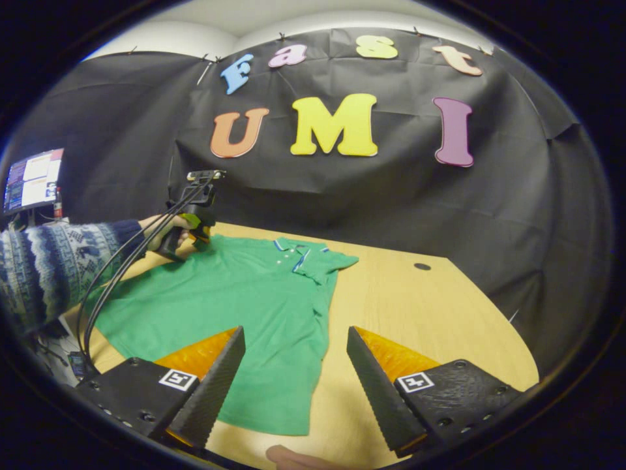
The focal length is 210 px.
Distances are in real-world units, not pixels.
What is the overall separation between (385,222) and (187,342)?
71.5 cm

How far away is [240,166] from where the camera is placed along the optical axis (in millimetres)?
856

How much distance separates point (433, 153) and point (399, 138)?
0.440 feet

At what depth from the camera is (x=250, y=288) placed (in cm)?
33.7

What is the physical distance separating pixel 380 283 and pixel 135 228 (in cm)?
49.3

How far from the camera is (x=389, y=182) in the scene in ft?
2.228

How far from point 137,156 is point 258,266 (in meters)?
0.928

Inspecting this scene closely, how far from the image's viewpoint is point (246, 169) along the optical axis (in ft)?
2.793

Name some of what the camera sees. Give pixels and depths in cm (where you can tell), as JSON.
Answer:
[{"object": "patterned knit sleeve", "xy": [55, 261]}, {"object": "lit monitor", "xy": [32, 179]}, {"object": "collar", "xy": [300, 249], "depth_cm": 59.7}, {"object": "shirt", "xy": [244, 307], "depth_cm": 27.6}]

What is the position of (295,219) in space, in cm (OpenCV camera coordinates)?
(-7.3, -7.1, 85.0)

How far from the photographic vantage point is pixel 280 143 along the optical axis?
2.602 feet

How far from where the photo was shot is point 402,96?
22.09 inches

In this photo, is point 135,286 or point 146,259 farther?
point 146,259

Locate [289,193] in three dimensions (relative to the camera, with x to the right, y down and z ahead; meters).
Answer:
(-0.091, -0.188, 0.817)

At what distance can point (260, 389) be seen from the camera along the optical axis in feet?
0.430

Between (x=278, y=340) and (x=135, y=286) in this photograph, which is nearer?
(x=278, y=340)

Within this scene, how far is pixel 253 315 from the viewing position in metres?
0.258

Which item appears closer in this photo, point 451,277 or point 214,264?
point 214,264
